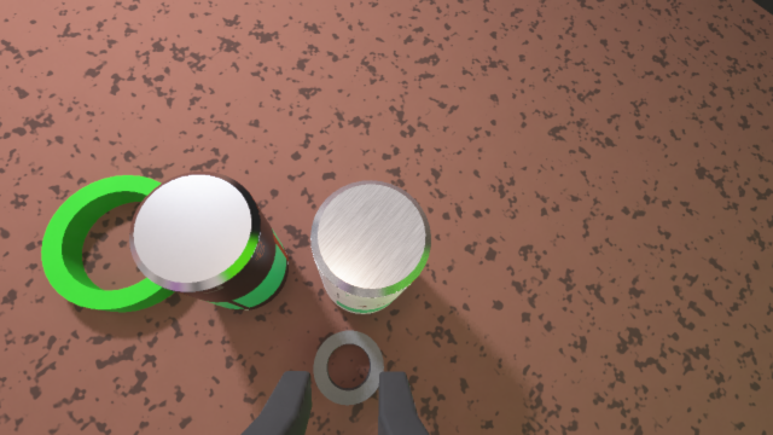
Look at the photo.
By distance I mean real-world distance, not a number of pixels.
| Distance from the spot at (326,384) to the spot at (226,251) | 14 cm |
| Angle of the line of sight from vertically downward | 18° |
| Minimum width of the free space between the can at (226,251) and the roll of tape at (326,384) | 5 cm |
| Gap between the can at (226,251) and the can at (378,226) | 3 cm |
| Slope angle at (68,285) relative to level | 1° |
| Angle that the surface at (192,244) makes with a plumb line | 90° |
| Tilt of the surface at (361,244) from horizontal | 0° |
